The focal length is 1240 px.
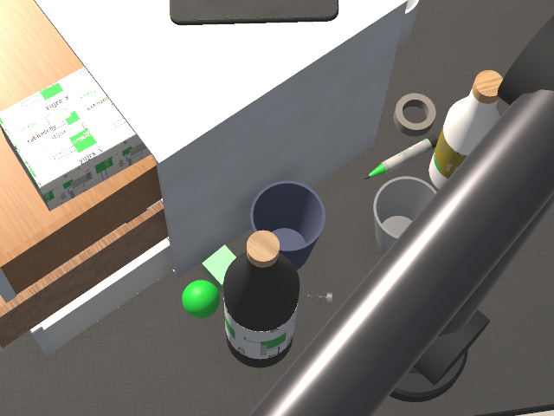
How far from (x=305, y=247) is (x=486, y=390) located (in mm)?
267

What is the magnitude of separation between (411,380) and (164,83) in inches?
17.51

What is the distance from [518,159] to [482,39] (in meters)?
0.661

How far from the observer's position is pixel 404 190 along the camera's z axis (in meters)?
1.400

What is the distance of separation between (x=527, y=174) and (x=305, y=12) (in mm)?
336

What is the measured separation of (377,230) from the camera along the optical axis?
1390mm

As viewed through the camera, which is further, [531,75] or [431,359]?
[431,359]

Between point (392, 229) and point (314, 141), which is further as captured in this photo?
point (392, 229)

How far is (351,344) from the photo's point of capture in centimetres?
87.5

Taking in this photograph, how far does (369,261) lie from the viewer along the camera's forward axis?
143.6 cm

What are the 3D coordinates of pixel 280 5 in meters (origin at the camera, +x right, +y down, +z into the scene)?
(0.003, -0.190, 1.164)

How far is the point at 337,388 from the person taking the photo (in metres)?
0.866

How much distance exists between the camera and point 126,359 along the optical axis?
138.7cm

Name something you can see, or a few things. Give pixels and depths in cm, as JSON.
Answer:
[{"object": "bottle", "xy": [260, 302], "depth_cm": 119.3}, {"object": "marker", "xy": [404, 157], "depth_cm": 146.9}]

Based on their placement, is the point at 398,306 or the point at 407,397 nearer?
the point at 398,306

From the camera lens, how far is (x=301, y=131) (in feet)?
4.218

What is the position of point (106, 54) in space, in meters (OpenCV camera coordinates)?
(-0.158, -0.143, 1.150)

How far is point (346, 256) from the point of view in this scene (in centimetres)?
143.8
